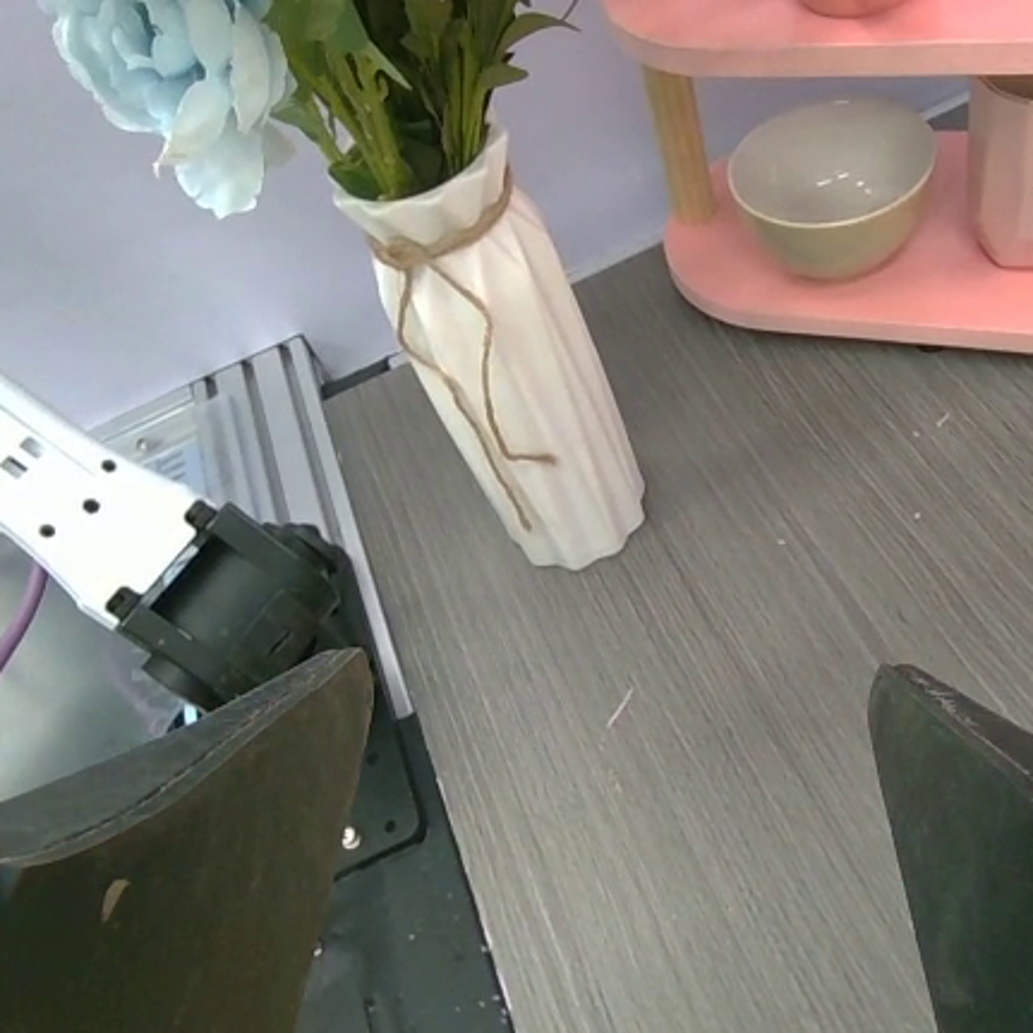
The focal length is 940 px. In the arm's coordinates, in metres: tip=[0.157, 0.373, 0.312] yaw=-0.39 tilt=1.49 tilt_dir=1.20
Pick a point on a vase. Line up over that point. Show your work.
Vase: at (475, 293)
Where the gripper would land: (779, 1023)
Error right in the picture: about -0.079 m
Error up in the picture: about 0.227 m
Picture right, in the arm's axes = (cos(yaw), sin(yaw)) = (cos(-0.39), sin(-0.39)) = (0.925, -0.380)
Picture up, in the arm's axes = (-sin(yaw), cos(yaw)) = (0.380, 0.925)
Move = error right * picture right + error up * picture up = -0.079 * (0.925, -0.380) + 0.227 * (0.380, 0.925) = (0.013, 0.240) m
New position = tip + move = (0.157, 0.373) + (0.013, 0.240) = (0.170, 0.613) m
Distance to move = sqrt(0.013^2 + 0.240^2) = 0.240 m
Lined up before moving (within 0.02 m)? 0.240 >= 0.02, so no
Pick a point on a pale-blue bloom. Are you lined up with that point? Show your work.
Pale-blue bloom: at (188, 73)
Where the gripper would land: (779, 1023)
Error right in the picture: about -0.102 m
Error up in the picture: about 0.161 m
Picture right, in the arm's axes = (cos(yaw), sin(yaw)) = (cos(-0.39), sin(-0.39)) = (0.925, -0.380)
Picture up, in the arm's axes = (-sin(yaw), cos(yaw)) = (0.380, 0.925)
Move = error right * picture right + error up * picture up = -0.102 * (0.925, -0.380) + 0.161 * (0.380, 0.925) = (-0.033, 0.188) m
New position = tip + move = (0.157, 0.373) + (-0.033, 0.188) = (0.124, 0.561) m
Distance to move = sqrt((-0.033)^2 + 0.188^2) = 0.191 m
Lined up (within 0.02 m)? 0.191 >= 0.02, so no
